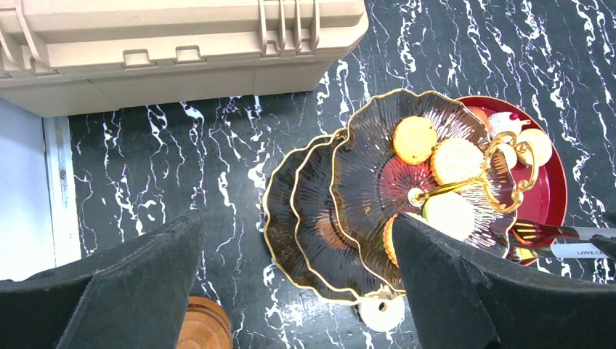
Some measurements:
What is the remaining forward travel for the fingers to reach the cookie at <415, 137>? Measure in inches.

4.6 inches

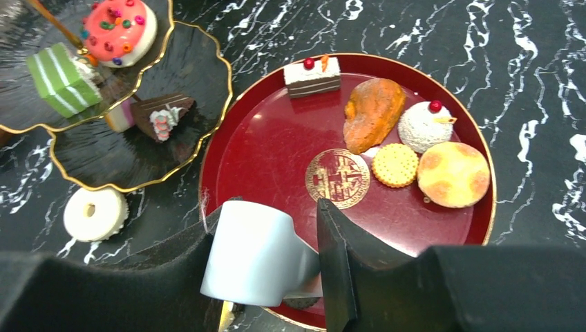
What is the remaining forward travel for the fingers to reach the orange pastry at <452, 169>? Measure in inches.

3.8 inches

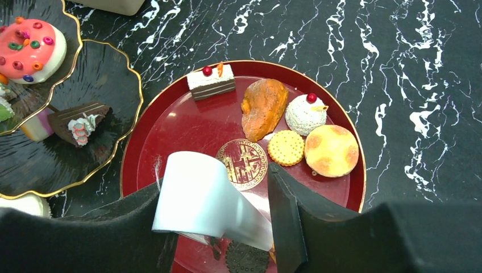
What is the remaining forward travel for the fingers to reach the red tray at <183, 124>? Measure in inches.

6.4 inches

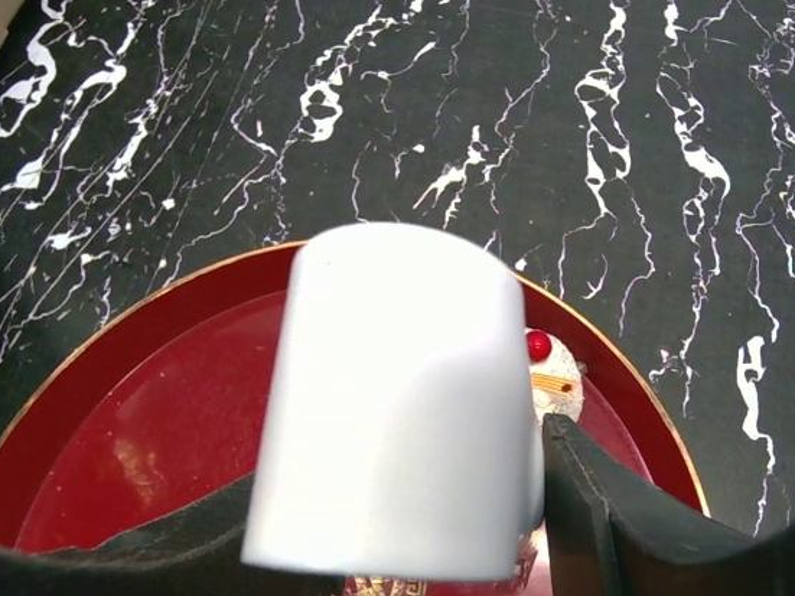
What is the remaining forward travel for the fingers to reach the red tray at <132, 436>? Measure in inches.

2.8 inches

